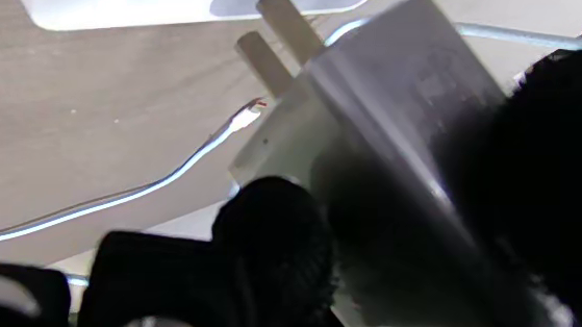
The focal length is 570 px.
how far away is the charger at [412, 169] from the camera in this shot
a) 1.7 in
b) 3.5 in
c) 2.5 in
b)
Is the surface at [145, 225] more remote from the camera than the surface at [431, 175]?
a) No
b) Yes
b)
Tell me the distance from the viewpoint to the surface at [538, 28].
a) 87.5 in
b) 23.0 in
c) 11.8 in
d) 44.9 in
b)
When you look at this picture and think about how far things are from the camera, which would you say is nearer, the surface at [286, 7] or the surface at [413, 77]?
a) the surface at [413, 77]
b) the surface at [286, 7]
a)
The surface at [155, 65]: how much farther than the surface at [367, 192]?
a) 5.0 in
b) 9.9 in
a)
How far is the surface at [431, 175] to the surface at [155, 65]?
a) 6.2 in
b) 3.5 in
a)
